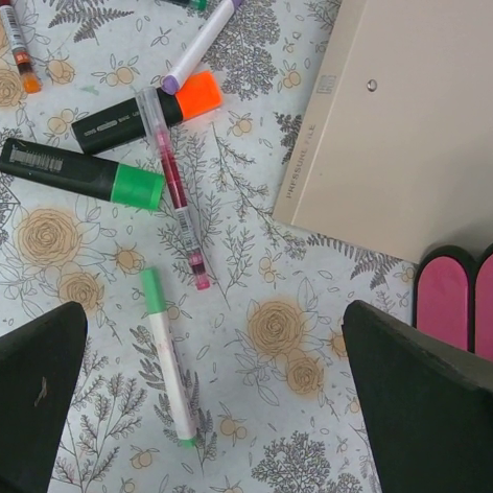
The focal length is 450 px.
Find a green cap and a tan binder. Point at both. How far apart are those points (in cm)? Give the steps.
Green cap: pixel (136, 190), depth ≈ 30.0 cm
Tan binder: pixel (425, 156), depth ≈ 34.1 cm
Gap in the image plane ≈ 21.4 cm
Depth gap = 34.1 - 30.0 = 4.1 cm
Straight-line distance = sqrt(gap in the image plane^2 + depth gap^2) = sqrt(21.4^2 + 4.1^2) = 21.8 cm
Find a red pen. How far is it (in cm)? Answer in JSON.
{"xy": [19, 44], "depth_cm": 29.9}
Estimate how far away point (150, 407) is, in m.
0.30
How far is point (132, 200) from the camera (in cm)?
30.2
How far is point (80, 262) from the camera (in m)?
0.30
